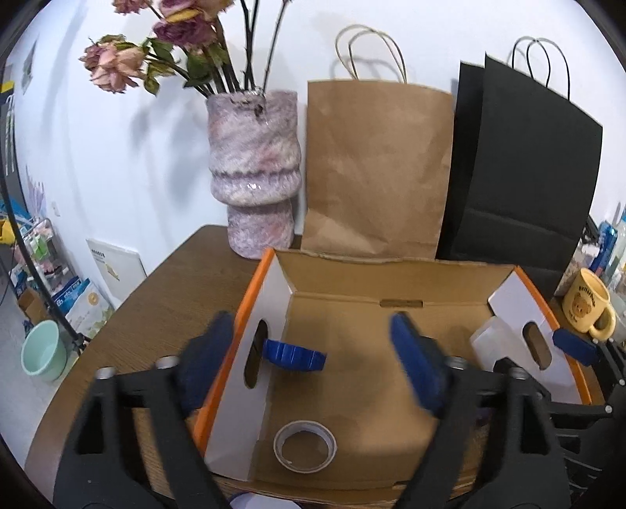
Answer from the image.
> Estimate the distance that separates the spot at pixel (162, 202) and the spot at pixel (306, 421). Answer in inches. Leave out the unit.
21.3
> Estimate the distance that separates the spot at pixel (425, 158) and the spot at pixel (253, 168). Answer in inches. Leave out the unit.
8.4
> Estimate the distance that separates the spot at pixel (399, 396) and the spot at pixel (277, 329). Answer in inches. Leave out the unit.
5.3
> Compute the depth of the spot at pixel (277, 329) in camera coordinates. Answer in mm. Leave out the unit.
225
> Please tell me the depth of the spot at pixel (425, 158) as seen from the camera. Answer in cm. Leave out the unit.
26.8
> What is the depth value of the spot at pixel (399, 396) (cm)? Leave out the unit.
18.1
